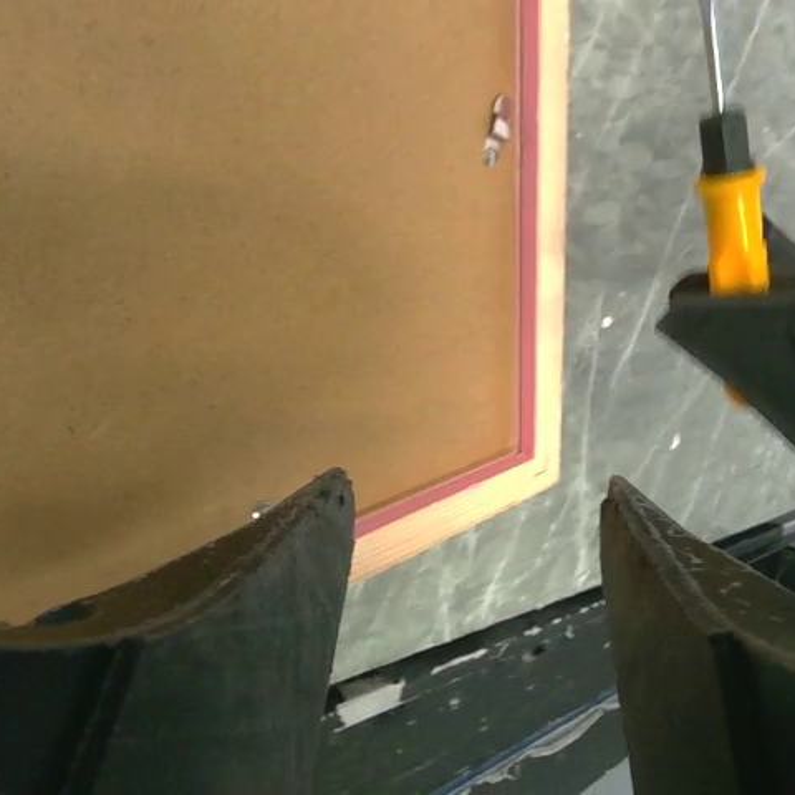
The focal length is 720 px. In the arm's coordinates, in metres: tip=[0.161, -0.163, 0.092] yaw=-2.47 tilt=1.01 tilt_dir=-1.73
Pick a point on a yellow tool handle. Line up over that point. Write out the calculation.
Yellow tool handle: pixel (729, 194)
Spot straight below the gripper: (280, 416)
Gap right in the image ≈ 0.086 m
Gap up in the image ≈ 0.060 m
Image right, in the arm's axes = (cos(yaw), sin(yaw)) = (cos(-2.47), sin(-2.47)) = (-0.783, -0.622)
Image up, in the arm's axes = (-sin(yaw), cos(yaw)) = (0.622, -0.783)
Move = gap right * image right + gap up * image up = 0.086 * (-0.783, -0.622) + 0.060 * (0.622, -0.783) = (-0.030, -0.100) m
Goal = tip + move = (0.161, -0.163) + (-0.030, -0.100) = (0.131, -0.263) m
Length of the move = sqrt((-0.030)^2 + (-0.100)^2) = 0.104 m
Lined up before moving (within 0.02 m)? 0.104 >= 0.02, so no
